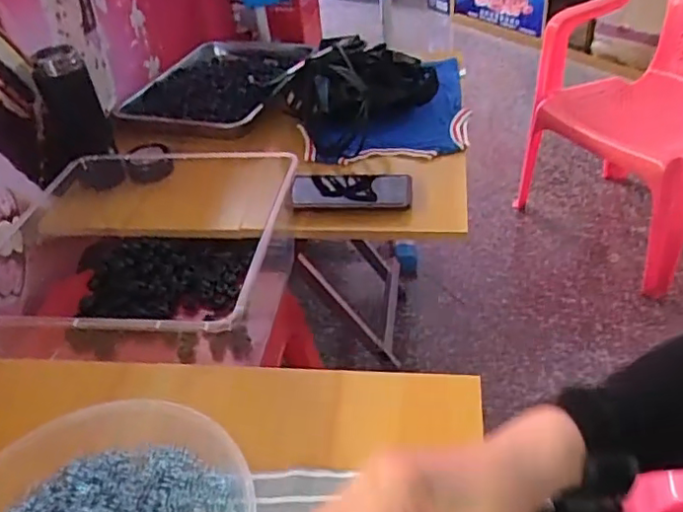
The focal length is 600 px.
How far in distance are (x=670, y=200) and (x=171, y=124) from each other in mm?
997

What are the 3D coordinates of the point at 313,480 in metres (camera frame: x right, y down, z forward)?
(-0.021, 0.171, 0.459)

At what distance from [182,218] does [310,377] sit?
1.663ft

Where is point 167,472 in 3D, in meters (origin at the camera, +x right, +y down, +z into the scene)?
(-0.133, 0.166, 0.465)

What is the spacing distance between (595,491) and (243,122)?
78.5cm

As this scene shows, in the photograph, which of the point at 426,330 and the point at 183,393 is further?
the point at 426,330

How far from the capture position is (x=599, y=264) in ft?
4.798

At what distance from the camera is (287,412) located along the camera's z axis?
54.8 cm

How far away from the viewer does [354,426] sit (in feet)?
1.782

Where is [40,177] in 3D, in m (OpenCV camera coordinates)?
(-0.430, -0.113, 0.870)

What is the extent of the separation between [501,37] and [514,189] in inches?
44.45

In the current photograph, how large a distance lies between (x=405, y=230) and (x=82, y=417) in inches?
17.43

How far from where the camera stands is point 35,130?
2.841 feet

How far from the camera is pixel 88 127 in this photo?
89.7 centimetres

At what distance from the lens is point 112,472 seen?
0.472 meters

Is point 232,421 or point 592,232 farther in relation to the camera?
point 592,232

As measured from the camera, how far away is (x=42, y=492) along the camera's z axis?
46.1cm

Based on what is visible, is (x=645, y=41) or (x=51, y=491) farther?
(x=645, y=41)

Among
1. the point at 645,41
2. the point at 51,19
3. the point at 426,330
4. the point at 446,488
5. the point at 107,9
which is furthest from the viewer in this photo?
the point at 645,41

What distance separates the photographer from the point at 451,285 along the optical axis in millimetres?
1441

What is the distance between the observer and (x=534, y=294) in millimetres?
1398

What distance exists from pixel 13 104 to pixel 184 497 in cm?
62.1

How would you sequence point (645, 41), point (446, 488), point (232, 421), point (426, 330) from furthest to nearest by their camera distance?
point (645, 41) → point (426, 330) → point (232, 421) → point (446, 488)
